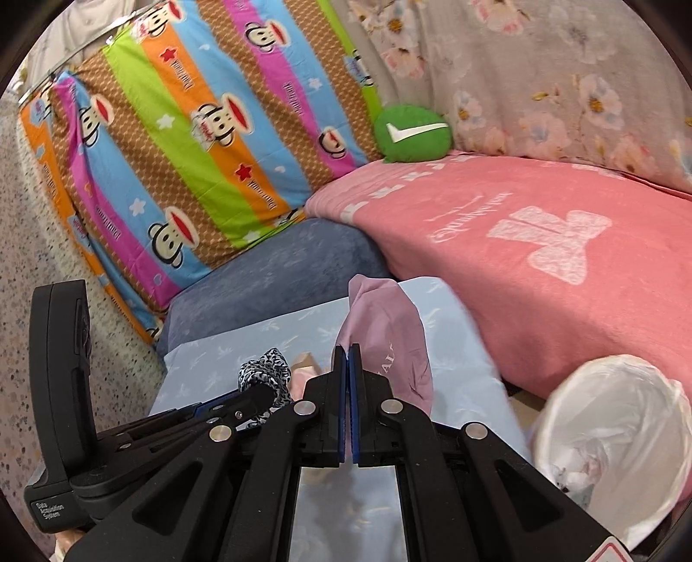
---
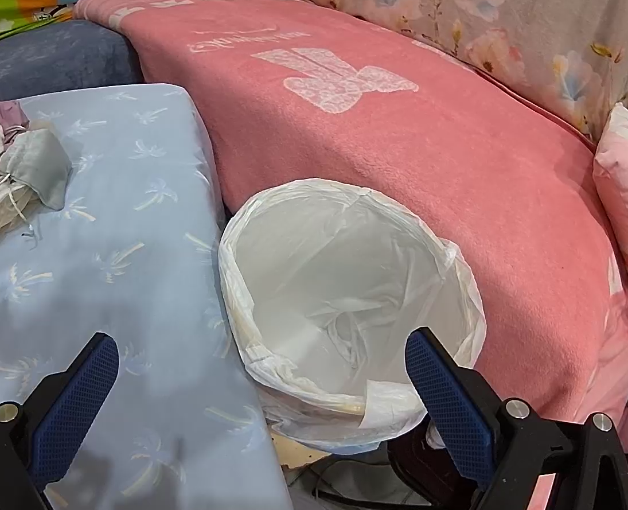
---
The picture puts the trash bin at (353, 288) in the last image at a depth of 48 cm.
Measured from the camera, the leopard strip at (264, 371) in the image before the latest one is 19 cm away.
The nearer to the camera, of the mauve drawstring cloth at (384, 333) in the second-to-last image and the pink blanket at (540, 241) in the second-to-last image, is the mauve drawstring cloth.
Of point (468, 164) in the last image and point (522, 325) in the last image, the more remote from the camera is point (468, 164) in the last image.
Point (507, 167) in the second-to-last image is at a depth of 71 cm.
